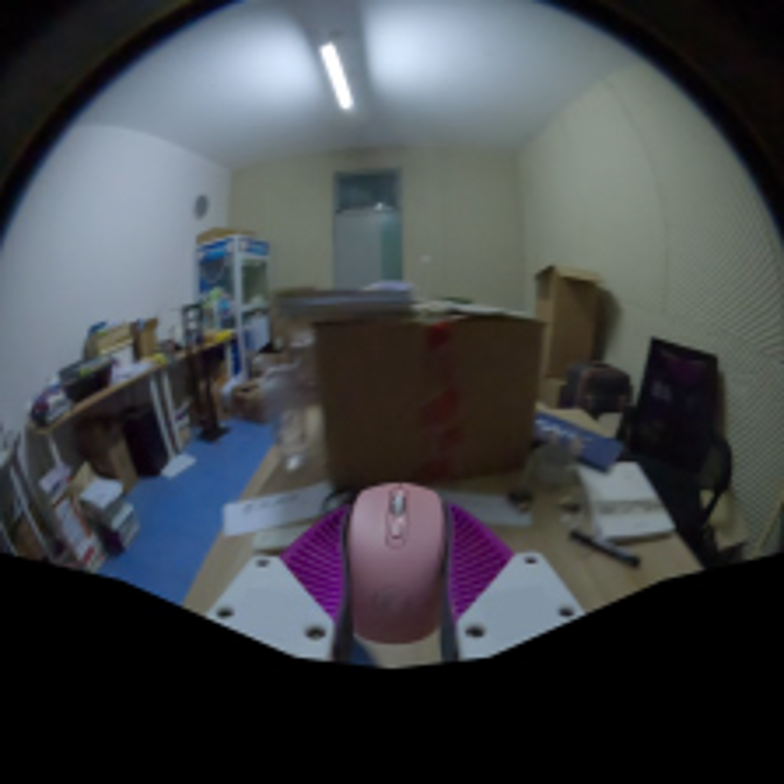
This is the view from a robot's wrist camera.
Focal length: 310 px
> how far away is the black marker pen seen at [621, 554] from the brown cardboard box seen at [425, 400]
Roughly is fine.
43 centimeters.
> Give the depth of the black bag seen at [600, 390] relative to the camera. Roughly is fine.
158 centimeters.
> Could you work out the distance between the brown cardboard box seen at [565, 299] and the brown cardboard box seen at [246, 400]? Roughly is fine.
267 centimeters.
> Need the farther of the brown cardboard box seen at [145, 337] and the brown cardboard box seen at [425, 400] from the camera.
The brown cardboard box seen at [145, 337].
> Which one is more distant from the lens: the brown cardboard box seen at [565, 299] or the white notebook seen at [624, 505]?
The brown cardboard box.
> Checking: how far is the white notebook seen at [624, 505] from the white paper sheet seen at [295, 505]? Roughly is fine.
61 centimeters.
